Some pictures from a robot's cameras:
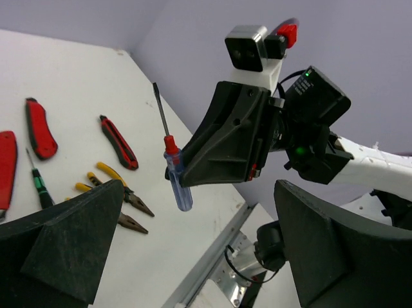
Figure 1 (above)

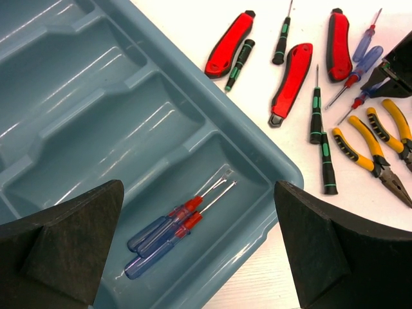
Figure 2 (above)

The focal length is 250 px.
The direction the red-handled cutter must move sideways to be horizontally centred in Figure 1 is right.
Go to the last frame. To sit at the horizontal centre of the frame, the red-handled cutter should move left.
